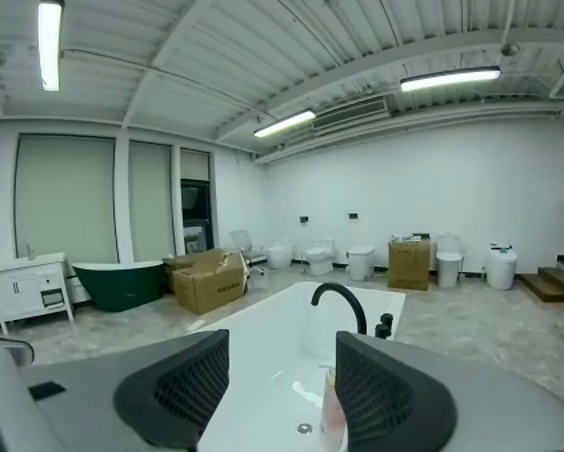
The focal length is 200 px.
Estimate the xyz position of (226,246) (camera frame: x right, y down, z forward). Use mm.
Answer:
(-1182, 415, 4164)

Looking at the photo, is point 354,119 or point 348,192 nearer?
point 354,119

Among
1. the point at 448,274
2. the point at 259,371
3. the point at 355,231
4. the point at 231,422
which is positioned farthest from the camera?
the point at 355,231

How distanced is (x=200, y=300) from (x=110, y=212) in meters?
2.20

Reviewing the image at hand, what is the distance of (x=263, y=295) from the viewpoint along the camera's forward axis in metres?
2.77

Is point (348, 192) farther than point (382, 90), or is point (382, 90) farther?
point (348, 192)

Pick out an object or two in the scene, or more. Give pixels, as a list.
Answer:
- bottle (332, 408)

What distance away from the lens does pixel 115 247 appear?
2730mm

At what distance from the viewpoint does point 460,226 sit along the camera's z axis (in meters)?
2.62

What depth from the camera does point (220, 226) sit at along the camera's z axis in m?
4.11

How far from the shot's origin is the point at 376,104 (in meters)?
2.66

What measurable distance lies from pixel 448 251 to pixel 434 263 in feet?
1.39

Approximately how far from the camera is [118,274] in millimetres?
2102

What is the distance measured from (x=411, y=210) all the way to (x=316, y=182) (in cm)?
199.4

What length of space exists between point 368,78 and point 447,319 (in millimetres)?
3118

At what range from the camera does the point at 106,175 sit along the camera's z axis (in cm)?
265.4

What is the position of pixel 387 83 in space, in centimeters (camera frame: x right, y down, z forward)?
(150.3, -209.2, 242.9)

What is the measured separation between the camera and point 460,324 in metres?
1.39
